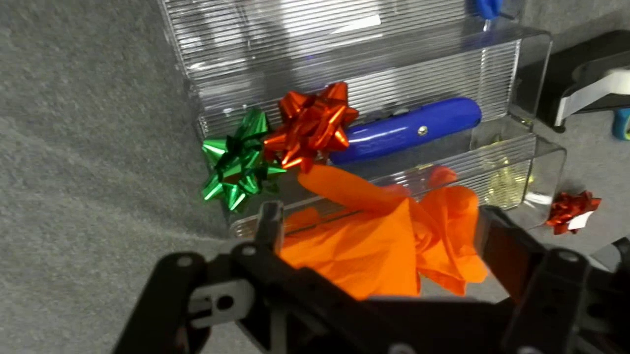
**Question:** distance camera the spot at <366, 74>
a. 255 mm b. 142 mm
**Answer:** a

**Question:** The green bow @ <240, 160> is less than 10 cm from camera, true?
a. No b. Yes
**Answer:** a

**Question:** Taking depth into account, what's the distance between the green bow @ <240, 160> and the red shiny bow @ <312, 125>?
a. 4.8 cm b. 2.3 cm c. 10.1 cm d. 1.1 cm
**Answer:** a

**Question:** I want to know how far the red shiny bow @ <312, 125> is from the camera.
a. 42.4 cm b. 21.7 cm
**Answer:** b

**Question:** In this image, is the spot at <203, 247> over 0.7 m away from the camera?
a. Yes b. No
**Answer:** b

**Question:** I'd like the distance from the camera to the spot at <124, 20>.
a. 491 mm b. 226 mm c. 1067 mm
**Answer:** b

